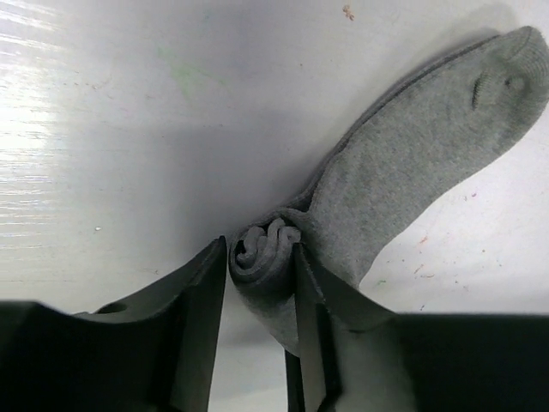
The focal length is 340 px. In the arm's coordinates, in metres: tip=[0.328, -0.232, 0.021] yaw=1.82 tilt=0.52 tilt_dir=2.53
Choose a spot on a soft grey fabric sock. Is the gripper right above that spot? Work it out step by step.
Soft grey fabric sock: pixel (456, 115)
Where the gripper would land: (259, 248)
Offset right in the image ~ 0.100 m
Offset up in the image ~ 0.049 m
Image right, in the arm's axes = (cos(yaw), sin(yaw)) = (cos(1.82), sin(1.82)) = (-0.247, 0.969)
Image up, in the arm's axes = (-sin(yaw), cos(yaw)) = (-0.969, -0.247)
Move = offset right * image right + offset up * image up = 0.100 * (-0.247, 0.969) + 0.049 * (-0.969, -0.247) = (-0.072, 0.085) m
Target = tip + move = (0.328, -0.232) + (-0.072, 0.085) = (0.256, -0.147) m
Length of the move = sqrt((-0.072)**2 + 0.085**2) = 0.111 m
Lined up (within 0.02 m)? 0.111 >= 0.02, so no
